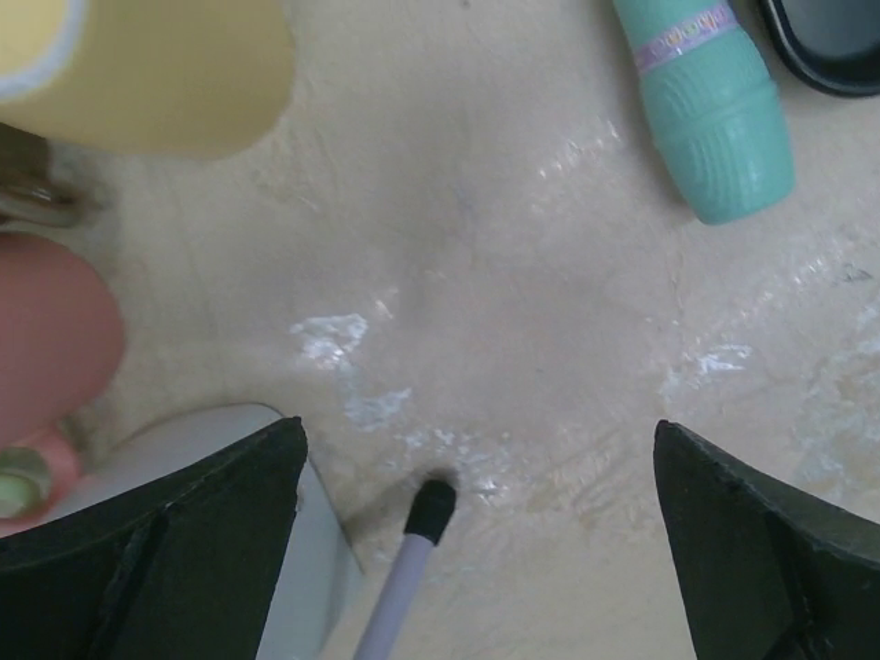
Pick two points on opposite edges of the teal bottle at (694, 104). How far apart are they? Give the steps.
Physical size: about 4.3 cm
Opposite edges: (647, 118), (774, 82)
Size in the image = sqrt((774 - 647)^2 + (118 - 82)^2) = 132 px
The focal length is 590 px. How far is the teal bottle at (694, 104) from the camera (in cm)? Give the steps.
Distance = focal length * physical size / size in the image = 590 * 4.3 / 132 = 19.2 cm
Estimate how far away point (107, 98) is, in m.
0.150
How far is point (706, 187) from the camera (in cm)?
20.9
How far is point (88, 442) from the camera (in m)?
0.271
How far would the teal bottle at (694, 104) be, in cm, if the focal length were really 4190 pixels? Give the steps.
Distance = focal length * physical size / size in the image = 4190 * 4.3 / 132 = 136.5 cm
